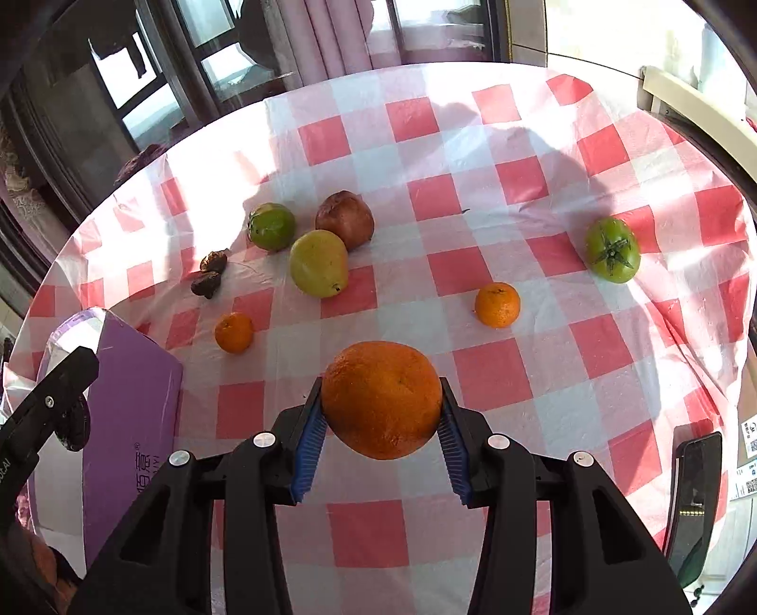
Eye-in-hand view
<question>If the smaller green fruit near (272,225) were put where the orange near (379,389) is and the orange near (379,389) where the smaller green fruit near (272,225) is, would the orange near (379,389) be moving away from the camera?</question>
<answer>yes</answer>
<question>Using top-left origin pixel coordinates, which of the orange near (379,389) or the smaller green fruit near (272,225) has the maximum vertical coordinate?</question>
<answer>the orange</answer>
